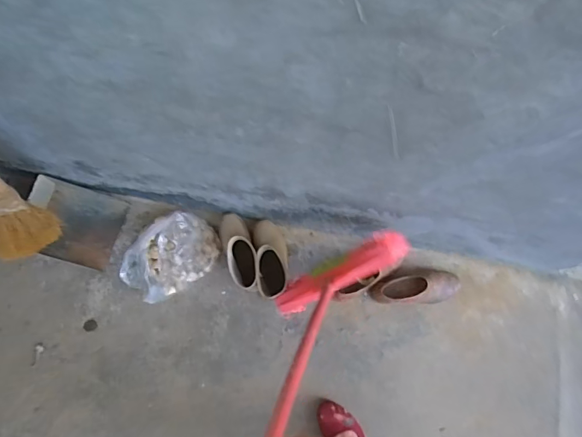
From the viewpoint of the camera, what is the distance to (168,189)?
1163 mm

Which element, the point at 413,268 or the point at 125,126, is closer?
the point at 125,126

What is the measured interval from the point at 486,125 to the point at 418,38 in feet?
0.617

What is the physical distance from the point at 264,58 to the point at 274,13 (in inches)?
3.04

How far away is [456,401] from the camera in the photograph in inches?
41.68

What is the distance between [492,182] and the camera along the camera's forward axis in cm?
76.0

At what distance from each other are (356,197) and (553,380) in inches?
27.00

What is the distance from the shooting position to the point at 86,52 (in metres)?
0.624

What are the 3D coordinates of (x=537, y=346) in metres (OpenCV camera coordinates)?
(0.621, 0.322, 1.109)

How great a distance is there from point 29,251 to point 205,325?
497mm

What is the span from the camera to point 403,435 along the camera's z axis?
1.047 m

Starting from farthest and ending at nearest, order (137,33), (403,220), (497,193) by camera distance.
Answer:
(403,220)
(497,193)
(137,33)

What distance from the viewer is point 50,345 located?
115.4 centimetres

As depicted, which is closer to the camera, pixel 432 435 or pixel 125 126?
pixel 125 126

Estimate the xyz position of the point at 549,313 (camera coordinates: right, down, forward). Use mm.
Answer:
(666, 245, 1133)

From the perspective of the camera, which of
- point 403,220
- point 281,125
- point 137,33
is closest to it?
point 137,33

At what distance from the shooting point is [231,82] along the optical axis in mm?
616

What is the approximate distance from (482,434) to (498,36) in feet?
3.042

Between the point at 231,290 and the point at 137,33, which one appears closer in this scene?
the point at 137,33

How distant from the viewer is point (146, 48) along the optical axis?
591 millimetres

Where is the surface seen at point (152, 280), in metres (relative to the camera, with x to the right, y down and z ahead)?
(-0.372, 0.165, 1.152)

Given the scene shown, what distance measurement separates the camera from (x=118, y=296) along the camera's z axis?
3.872 ft

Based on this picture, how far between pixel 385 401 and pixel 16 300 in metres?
1.028
